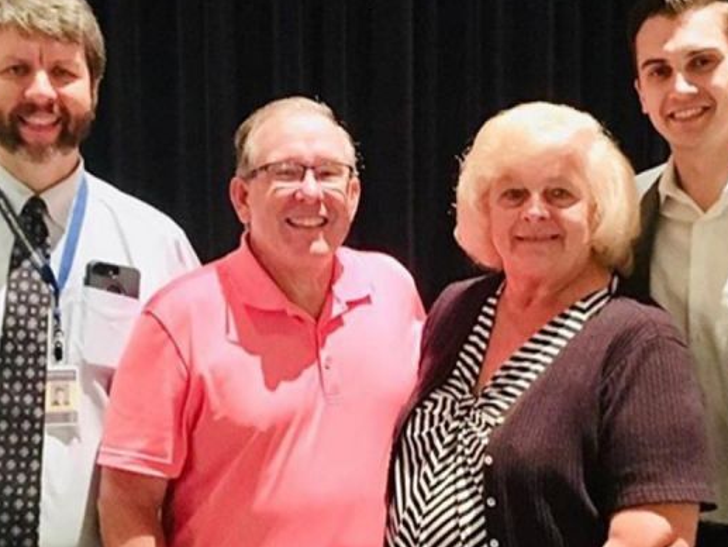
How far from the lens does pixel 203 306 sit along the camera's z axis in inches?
82.0

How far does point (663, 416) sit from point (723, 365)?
281 millimetres

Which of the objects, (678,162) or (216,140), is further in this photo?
(216,140)

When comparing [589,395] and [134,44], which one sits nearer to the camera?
[589,395]

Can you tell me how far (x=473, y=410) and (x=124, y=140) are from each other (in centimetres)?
276

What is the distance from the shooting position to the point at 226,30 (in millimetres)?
4459

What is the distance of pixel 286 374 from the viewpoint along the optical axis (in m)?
2.06

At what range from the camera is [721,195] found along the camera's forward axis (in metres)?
2.09

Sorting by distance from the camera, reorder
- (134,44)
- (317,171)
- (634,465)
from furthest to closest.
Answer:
(134,44), (317,171), (634,465)

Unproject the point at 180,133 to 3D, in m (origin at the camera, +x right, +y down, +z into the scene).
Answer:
(-0.62, -0.47, 4.47)

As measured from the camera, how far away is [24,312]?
2.17 metres

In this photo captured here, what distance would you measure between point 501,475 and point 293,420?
0.36 m

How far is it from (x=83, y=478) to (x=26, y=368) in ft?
0.67

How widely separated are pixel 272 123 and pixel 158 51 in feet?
8.01

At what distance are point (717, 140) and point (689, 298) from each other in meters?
0.26

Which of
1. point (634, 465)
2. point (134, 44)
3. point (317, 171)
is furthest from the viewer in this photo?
point (134, 44)

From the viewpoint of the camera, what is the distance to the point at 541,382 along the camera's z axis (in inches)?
74.2

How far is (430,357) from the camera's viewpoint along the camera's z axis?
6.89 ft

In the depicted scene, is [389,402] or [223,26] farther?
[223,26]

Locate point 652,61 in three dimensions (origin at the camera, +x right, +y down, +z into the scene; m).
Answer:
(0.47, -0.35, 2.15)

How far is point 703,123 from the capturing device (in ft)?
6.83

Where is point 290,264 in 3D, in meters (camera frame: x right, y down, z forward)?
(-0.12, -0.01, 2.12)

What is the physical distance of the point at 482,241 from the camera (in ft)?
6.80
